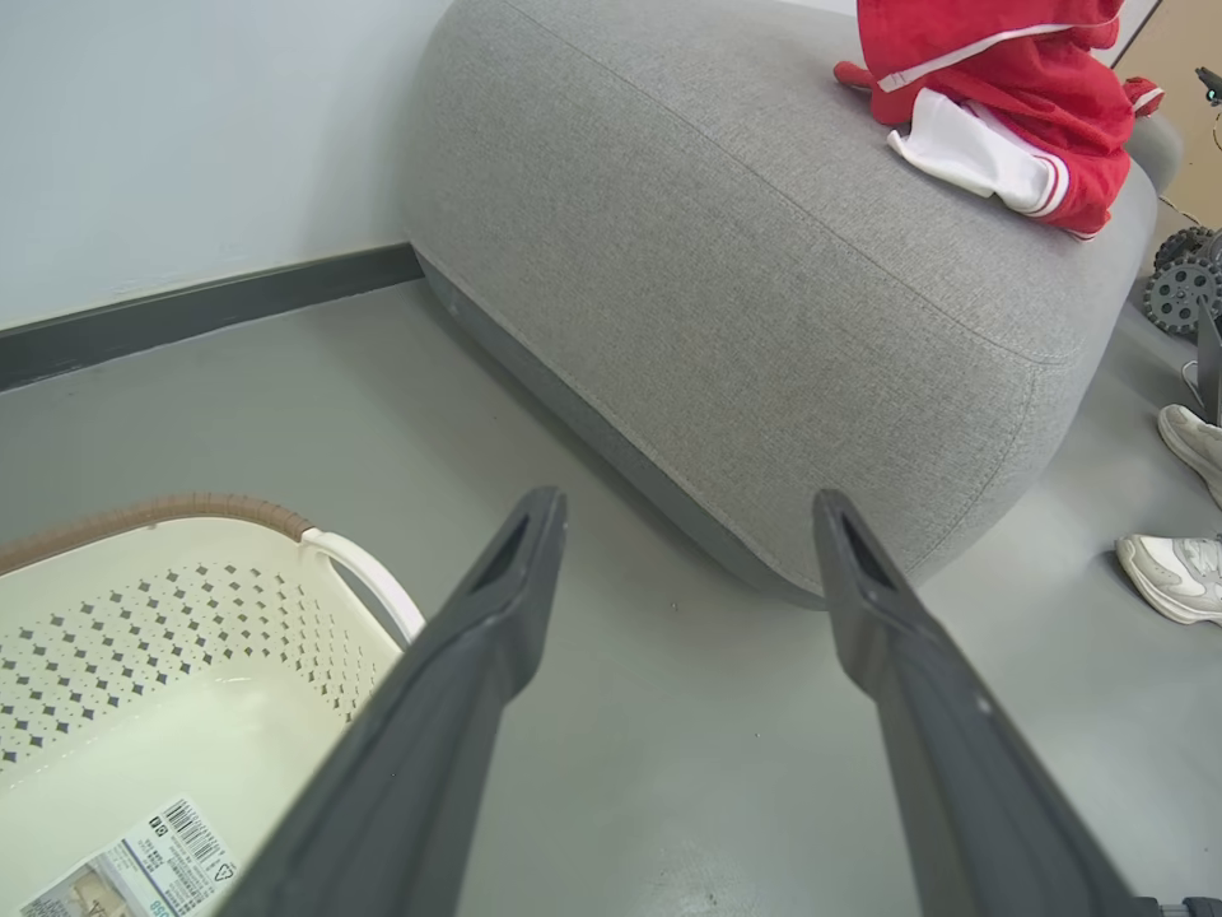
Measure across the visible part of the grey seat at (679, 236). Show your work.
Real size ≈ 52.2 cm
Edges: (410, 96), (1061, 436)
Size in the image = √((1061 − 410)² + (436 − 96)²) = 734 px
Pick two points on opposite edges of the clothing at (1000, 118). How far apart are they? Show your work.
Real size ≈ 16.7 cm
Edges: (875, 118), (1132, 118)
Size in the image = 1132 − 875 = 257 px
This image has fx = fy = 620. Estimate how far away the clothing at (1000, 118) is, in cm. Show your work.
Depth = focal length × real size ÷ size in the image = 620 × 16.7 ÷ 257 = 40.3 cm
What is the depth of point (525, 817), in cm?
39.8
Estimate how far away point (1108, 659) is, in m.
0.686
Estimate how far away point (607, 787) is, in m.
0.429
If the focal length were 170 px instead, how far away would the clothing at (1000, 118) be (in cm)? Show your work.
Depth = focal length × real size ÷ size in the image = 170 × 16.7 ÷ 257 = 11.0 cm
